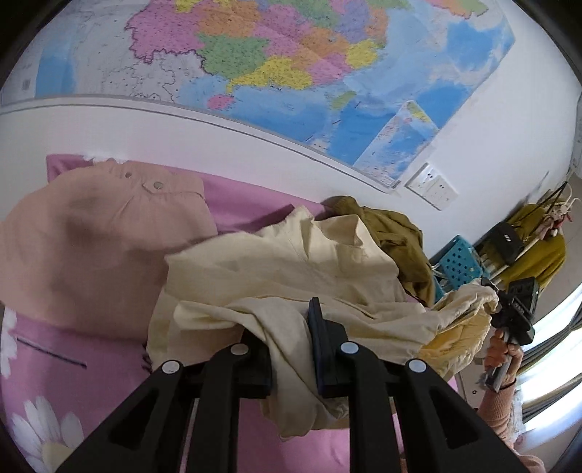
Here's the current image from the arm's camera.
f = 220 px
camera depth of the surface at (410, 418) = 4.9 cm
nearer of the surface at (473, 180) and the surface at (401, 151) = The surface at (401, 151)
the surface at (287, 177) depth from viewpoint = 40.4 cm
depth at the surface at (203, 127) = 27.4 cm
